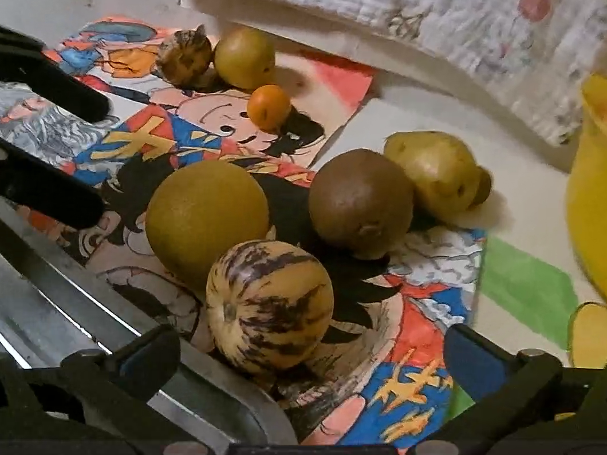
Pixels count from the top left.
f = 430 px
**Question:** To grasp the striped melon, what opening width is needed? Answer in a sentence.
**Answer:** I'd estimate 5.1 centimetres.

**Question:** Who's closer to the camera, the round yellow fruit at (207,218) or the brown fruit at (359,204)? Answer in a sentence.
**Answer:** The round yellow fruit is nearer.

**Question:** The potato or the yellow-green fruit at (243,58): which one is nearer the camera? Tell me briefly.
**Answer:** The potato, it seems.

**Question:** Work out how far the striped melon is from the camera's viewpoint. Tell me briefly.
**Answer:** Around 14.8 centimetres.

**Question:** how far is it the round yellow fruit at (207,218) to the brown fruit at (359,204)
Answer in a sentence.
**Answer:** They're about 7.5 centimetres apart.

